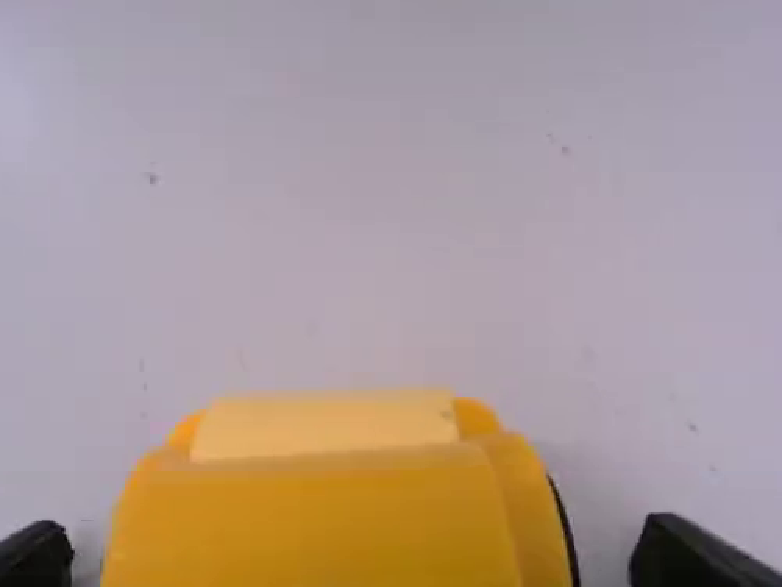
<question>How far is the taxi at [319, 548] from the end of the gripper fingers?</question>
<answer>3.6 cm from the fingertips.</answer>
